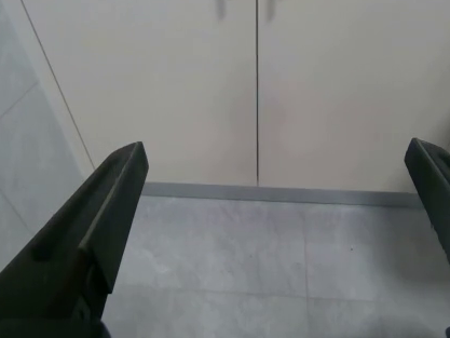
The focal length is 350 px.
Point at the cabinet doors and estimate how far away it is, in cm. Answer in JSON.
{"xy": [249, 77], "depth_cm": 67.3}
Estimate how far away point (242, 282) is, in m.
0.815
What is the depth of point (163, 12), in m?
0.596
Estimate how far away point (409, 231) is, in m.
0.910
